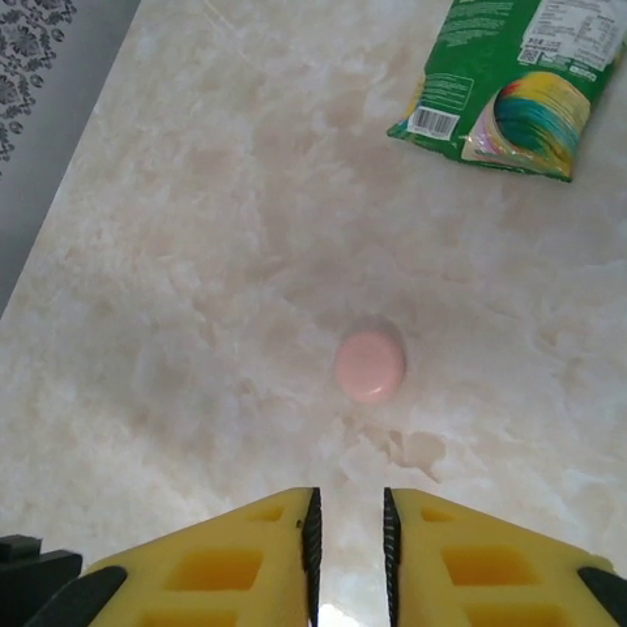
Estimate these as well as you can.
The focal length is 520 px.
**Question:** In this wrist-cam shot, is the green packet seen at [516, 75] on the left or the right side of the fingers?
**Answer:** right

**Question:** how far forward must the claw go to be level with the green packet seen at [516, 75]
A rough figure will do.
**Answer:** 29 cm

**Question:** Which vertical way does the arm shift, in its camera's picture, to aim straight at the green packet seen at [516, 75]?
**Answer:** up

